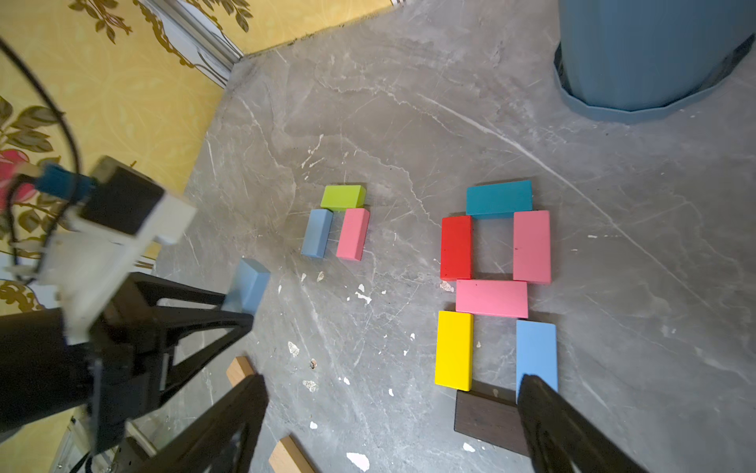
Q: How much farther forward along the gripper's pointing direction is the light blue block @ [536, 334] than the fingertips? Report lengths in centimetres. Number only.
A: 9.7
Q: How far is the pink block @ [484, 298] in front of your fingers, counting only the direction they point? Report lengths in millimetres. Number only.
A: 129
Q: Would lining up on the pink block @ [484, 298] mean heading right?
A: Yes.
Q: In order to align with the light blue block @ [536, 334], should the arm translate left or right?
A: right
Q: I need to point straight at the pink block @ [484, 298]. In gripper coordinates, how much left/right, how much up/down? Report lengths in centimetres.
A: right: 8.6, down: 6.3
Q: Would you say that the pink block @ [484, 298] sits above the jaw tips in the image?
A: Yes.
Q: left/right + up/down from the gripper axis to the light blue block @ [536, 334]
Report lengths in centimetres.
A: right: 11.9, down: 7.1
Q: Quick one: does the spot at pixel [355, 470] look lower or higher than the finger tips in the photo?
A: Lower.
